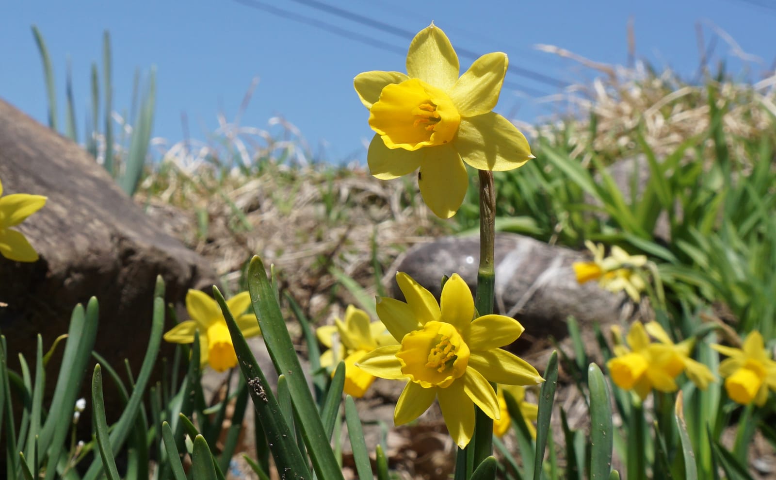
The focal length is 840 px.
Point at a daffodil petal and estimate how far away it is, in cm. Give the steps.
Position in the image: (492, 143)
Endpoints: (458, 132), (533, 157)
Apparent span = sqrt((533 - 458)^2 + (157 - 132)^2) = 79 px
Real span: about 2.8 cm
Depth = focal length * real span / apparent span = 840 * 2.8 / 79 = 29.8 cm
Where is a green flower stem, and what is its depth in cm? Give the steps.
Position in the image: (486, 301)
Endpoints: (476, 466), (488, 173)
Apparent span = sqrt((488 - 476)^2 + (466 - 173)^2) = 293 px
Real span: about 10.3 cm
Depth = focal length * real span / apparent span = 840 * 10.3 / 293 = 29.5 cm
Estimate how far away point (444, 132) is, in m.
0.293
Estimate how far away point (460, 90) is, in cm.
30.1
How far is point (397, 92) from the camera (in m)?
0.300
